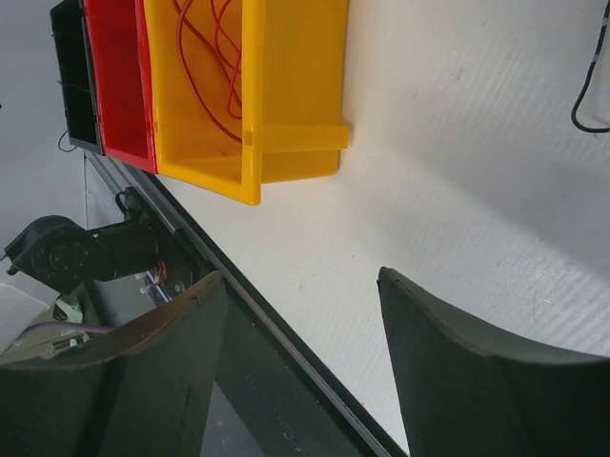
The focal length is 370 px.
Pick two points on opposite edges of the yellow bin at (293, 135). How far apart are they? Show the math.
True size ≈ 13.0 cm
Edge pixels: (152, 102), (341, 102)
Size in the image = 341 − 152 = 189 px
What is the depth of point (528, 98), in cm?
16.4
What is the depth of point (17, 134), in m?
0.586
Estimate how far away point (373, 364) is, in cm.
26.1
